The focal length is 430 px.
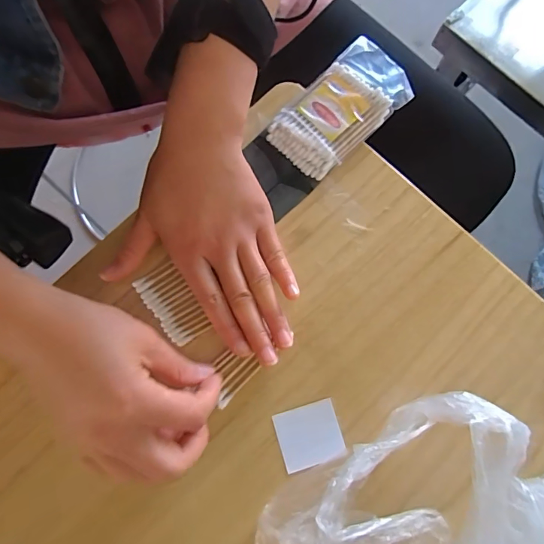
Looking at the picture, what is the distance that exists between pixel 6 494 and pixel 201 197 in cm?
23.6

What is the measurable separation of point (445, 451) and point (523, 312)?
11.6cm

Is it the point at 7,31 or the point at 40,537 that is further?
the point at 7,31

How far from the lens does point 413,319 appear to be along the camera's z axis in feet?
1.021

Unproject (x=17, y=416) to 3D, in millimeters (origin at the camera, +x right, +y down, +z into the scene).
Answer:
(-171, 97, 287)

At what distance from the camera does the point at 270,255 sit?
30.2cm

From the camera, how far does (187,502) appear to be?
28.3 cm

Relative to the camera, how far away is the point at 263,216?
1.001 ft

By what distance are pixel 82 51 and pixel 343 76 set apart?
0.214m

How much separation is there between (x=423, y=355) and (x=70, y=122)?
32.6 cm

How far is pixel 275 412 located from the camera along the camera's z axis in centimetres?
29.6

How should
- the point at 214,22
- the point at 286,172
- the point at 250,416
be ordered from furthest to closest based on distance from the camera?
the point at 286,172 → the point at 250,416 → the point at 214,22

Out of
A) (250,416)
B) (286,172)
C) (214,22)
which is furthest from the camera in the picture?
(286,172)

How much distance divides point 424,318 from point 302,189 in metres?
0.133

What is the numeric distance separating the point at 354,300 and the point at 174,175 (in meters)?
0.154

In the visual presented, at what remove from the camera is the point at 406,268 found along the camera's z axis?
0.318 metres

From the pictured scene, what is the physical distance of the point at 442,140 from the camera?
1.569 feet

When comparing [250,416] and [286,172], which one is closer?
[250,416]

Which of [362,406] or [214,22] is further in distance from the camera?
[362,406]

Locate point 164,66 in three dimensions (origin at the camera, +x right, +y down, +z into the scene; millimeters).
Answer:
(-77, -148, 307)

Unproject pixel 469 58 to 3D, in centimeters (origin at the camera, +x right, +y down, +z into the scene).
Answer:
(20.3, -21.9, 43.9)

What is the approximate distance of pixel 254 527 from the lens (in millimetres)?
280

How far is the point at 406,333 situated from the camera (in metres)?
0.310
